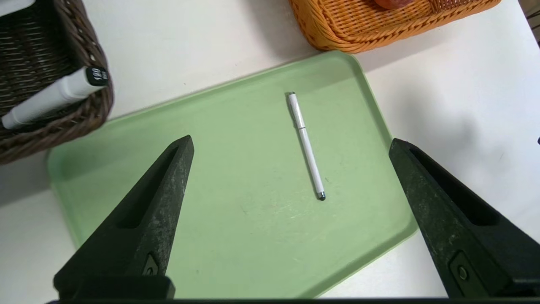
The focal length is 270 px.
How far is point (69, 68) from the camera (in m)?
0.275
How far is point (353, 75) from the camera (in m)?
0.378
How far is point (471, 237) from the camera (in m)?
0.072
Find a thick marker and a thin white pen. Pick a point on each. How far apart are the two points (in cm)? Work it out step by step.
Thick marker: at (50, 99), depth ≈ 19.6 cm
Thin white pen: at (306, 145), depth ≈ 33.6 cm
Gap across the image ≈ 20.6 cm
Depth gap = 33.6 - 19.6 = 14.0 cm
Distance = sqrt(gap across the image^2 + depth gap^2) = sqrt(20.6^2 + 14.0^2) = 24.9 cm
